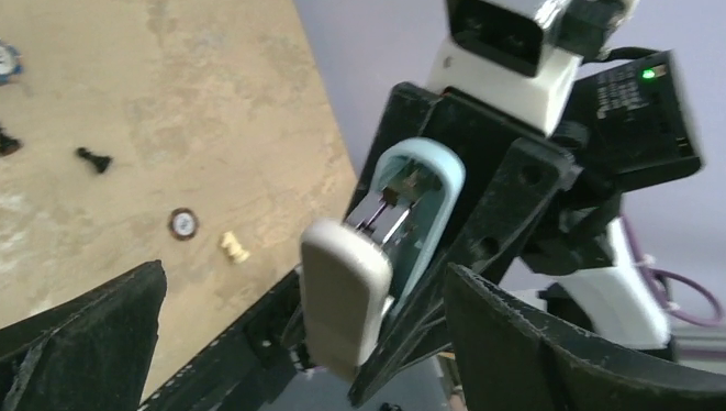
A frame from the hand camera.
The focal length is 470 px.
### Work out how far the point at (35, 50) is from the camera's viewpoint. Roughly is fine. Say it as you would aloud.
forty-three centimetres

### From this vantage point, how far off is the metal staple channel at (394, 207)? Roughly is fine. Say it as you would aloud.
eighteen centimetres

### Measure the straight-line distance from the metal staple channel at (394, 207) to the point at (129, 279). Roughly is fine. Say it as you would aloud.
nine centimetres

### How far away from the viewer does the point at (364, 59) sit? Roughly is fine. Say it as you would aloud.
seventy-nine centimetres

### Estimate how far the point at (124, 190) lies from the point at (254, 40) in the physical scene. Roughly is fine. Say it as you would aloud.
thirty-two centimetres

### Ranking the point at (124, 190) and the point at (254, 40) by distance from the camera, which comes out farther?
the point at (254, 40)

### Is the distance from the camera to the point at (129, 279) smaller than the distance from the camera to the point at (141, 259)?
yes

